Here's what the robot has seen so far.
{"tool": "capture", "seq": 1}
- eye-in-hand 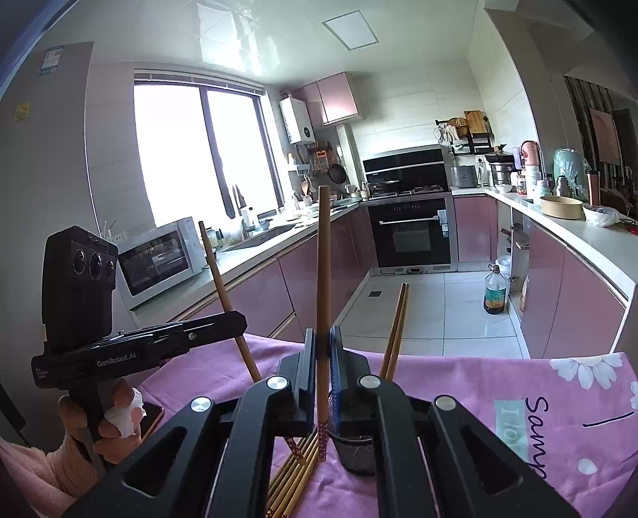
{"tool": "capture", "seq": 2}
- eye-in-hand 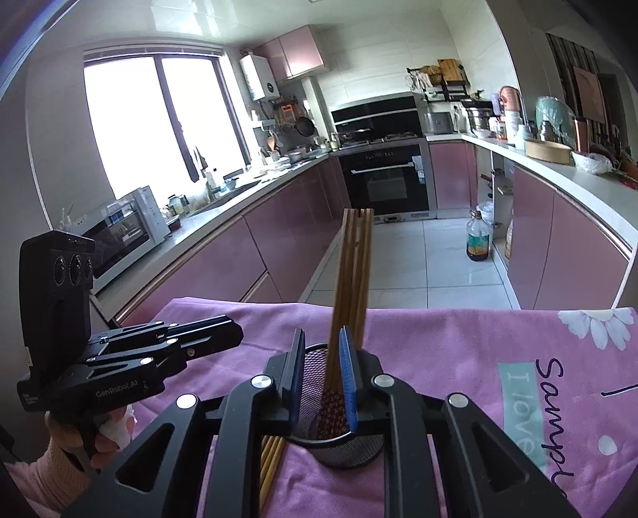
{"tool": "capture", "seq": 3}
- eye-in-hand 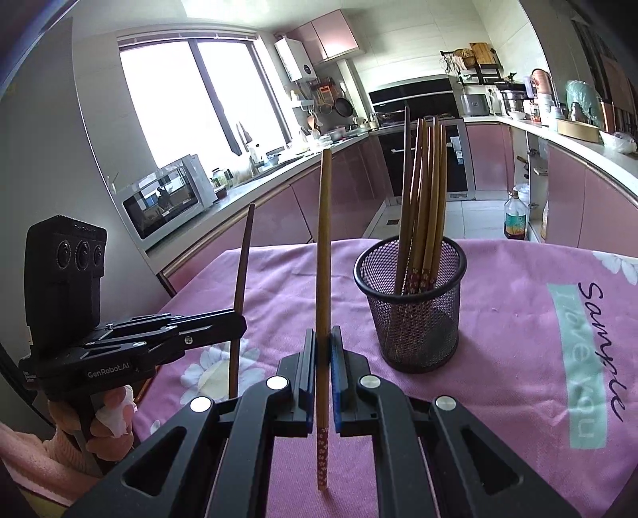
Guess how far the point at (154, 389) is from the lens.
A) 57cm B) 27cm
B)
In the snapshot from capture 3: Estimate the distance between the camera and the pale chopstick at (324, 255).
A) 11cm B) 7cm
A)
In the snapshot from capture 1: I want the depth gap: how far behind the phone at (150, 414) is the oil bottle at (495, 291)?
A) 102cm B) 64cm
A)
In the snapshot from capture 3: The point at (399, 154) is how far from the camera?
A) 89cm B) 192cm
B)
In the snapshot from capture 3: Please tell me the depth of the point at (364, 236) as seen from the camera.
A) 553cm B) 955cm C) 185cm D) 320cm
C)
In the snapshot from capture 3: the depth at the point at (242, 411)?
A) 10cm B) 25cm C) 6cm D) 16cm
C)
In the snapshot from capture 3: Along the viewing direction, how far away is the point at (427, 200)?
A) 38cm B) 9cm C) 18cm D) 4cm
C)
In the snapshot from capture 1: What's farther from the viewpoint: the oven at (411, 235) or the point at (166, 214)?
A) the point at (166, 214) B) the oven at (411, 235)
B)
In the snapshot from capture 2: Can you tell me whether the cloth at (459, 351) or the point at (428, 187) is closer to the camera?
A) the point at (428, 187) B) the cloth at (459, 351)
B)
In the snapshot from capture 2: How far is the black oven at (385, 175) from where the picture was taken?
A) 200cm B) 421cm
A)
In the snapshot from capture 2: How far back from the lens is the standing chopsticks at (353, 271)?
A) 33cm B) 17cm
B)
